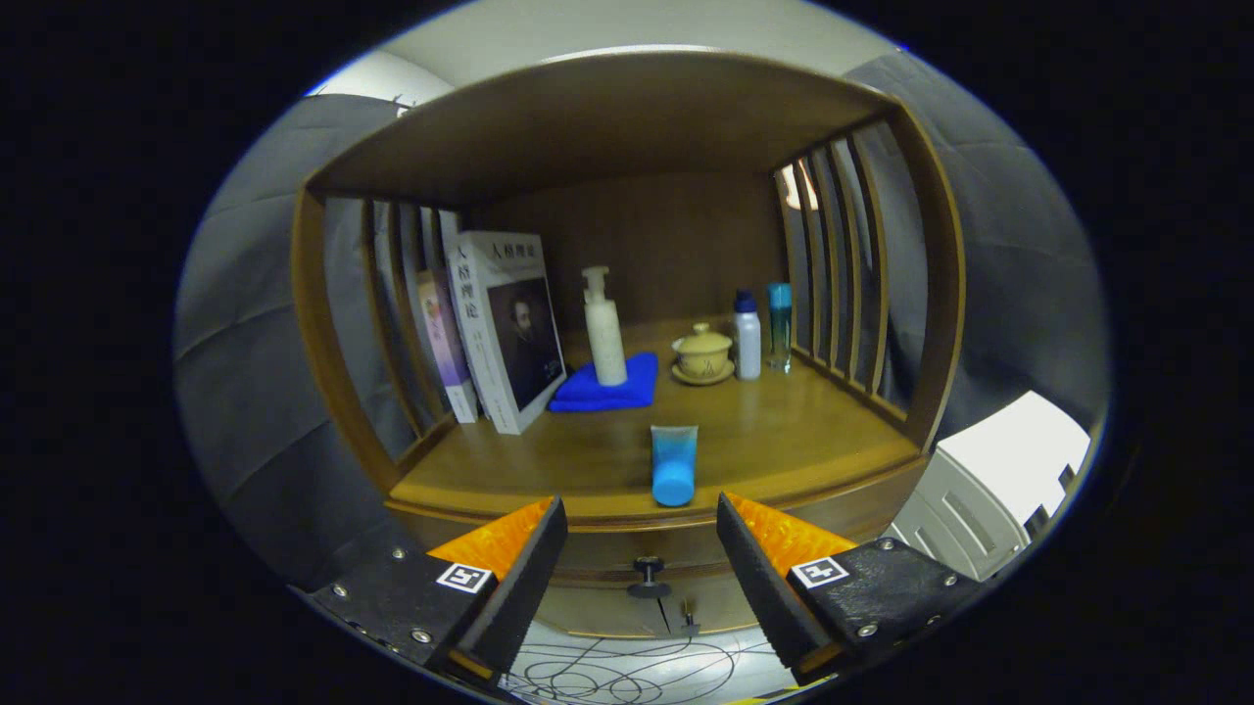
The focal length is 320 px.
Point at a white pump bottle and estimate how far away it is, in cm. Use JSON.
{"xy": [604, 329], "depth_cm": 40.8}
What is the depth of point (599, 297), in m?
0.407
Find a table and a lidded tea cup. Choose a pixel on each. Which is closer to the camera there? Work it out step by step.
Table: pixel (784, 441), depth ≈ 27.1 cm
Lidded tea cup: pixel (701, 354), depth ≈ 39.2 cm
Depths: 27.1 < 39.2
Answer: table
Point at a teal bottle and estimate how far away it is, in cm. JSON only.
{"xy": [779, 325], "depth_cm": 40.9}
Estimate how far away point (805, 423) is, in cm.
29.0
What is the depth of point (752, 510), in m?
0.118
